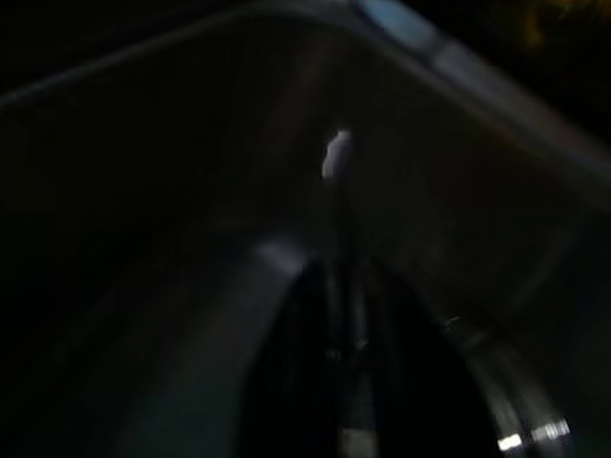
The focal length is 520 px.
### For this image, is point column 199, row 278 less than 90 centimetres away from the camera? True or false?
true

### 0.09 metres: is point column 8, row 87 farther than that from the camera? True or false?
true

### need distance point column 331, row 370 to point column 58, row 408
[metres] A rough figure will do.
About 0.25 metres.

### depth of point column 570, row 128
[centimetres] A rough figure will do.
It's roughly 31 centimetres from the lens.

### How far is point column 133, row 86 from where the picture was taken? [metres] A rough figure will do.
The depth is 0.19 metres.

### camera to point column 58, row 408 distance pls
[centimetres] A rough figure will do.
Somewhere near 28 centimetres.

